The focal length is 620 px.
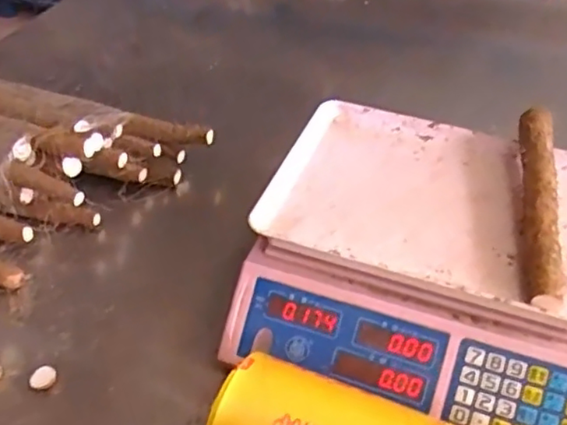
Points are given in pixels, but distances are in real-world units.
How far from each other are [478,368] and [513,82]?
0.937 m

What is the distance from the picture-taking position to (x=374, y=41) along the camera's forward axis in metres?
1.354

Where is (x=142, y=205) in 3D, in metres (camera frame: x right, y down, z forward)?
(-0.183, -0.009, 0.805)

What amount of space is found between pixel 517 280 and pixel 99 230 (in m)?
0.473

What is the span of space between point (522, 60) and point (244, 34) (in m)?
0.582

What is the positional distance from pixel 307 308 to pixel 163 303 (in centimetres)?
16.7

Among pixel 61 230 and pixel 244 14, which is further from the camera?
pixel 244 14

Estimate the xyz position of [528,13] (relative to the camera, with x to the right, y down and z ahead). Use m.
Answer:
(0.491, -0.399, 1.242)

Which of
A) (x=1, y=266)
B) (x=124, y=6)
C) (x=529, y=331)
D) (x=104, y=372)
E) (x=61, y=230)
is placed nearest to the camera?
(x=529, y=331)

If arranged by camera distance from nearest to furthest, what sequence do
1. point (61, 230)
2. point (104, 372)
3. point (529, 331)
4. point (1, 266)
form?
point (529, 331) < point (104, 372) < point (1, 266) < point (61, 230)

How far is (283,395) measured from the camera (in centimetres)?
47.8

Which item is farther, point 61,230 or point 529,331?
point 61,230

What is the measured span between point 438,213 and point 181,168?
1.248 feet

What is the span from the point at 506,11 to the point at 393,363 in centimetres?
96.1

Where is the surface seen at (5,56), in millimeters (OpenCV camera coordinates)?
(-477, -267, 1069)

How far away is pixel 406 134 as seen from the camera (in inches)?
27.31

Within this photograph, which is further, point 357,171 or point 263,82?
point 263,82

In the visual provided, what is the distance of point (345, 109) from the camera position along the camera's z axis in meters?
0.725

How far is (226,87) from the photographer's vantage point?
1324 mm

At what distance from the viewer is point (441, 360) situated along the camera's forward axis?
0.535m

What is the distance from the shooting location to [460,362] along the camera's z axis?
53.1 centimetres

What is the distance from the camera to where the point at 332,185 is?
62.9 centimetres

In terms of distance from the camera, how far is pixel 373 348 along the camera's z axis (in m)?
0.550
